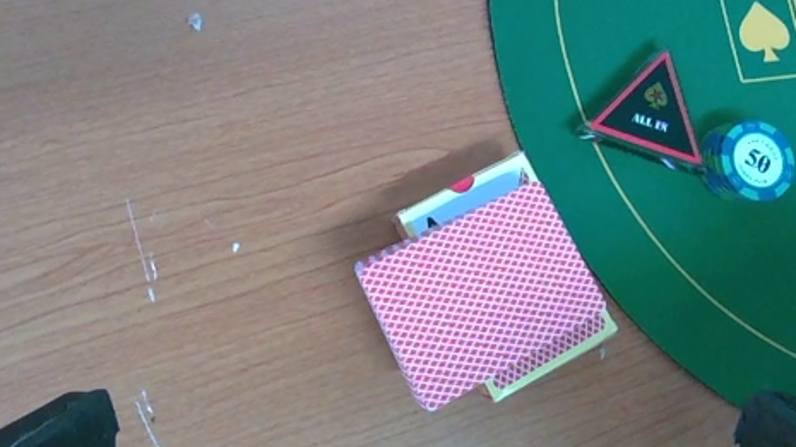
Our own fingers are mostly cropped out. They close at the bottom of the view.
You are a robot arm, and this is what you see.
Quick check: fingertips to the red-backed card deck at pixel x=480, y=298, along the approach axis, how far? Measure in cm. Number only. 16.3
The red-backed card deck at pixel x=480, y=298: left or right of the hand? right
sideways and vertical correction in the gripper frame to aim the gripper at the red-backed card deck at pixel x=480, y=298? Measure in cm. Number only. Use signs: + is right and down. (2.3, 8.6)
